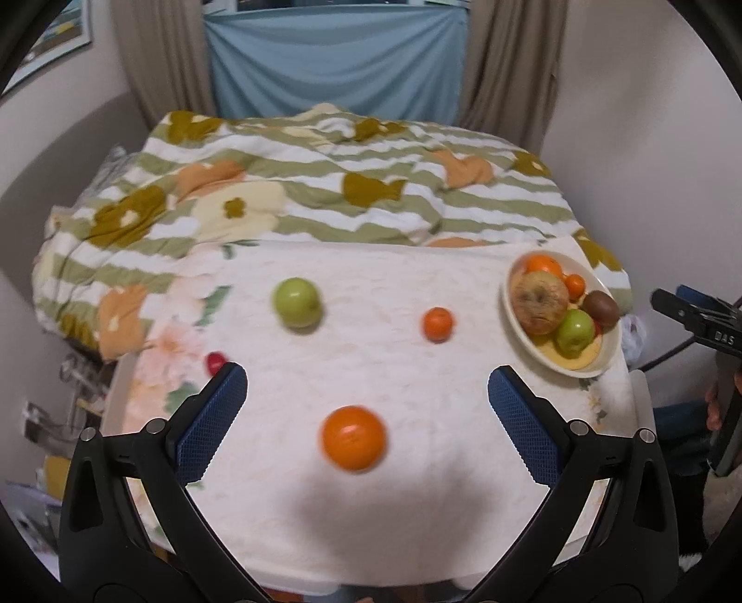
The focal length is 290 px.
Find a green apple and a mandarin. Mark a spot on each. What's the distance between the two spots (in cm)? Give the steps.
Green apple: at (297, 303), depth ≈ 28.6 cm
Mandarin: at (437, 323), depth ≈ 29.4 cm
Offset in the image plane ≈ 14.7 cm
Depth offset = 29.4 - 28.6 = 0.8 cm
Straight-line distance = √(offset in the image plane² + depth offset²) = √(14.7² + 0.8²) = 14.7 cm
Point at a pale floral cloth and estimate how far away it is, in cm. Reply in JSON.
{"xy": [370, 496], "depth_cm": 20.8}
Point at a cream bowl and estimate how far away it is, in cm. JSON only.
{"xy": [608, 357], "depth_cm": 25.9}
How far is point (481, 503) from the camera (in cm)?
19.9
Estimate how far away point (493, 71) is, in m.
0.942
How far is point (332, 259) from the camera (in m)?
0.380
